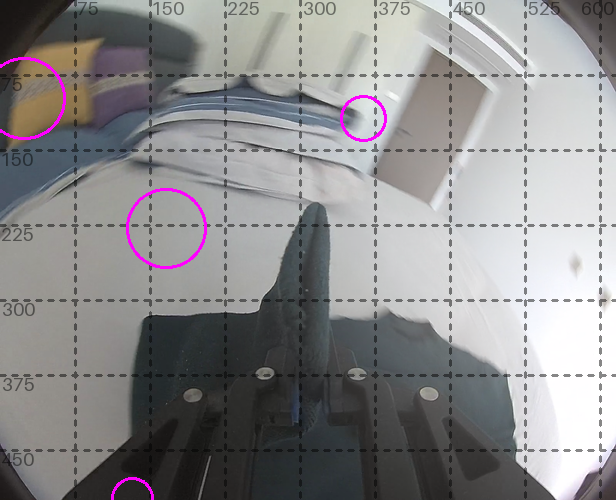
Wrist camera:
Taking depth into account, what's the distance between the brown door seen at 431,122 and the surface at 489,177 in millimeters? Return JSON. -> {"answer_mm": 873}
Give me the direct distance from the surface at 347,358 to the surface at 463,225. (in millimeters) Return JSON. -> {"answer_mm": 2339}
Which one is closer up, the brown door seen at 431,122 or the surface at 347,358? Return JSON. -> {"answer": "surface at 347,358"}
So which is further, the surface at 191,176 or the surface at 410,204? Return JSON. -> {"answer": "surface at 410,204"}
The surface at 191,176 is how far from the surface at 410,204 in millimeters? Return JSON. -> {"answer_mm": 1066}
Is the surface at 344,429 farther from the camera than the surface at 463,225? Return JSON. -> {"answer": false}
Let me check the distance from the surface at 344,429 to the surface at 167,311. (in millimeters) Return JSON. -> {"answer_mm": 261}
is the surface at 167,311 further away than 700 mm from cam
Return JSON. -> {"answer": false}
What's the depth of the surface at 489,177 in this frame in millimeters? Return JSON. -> {"answer_mm": 1609}
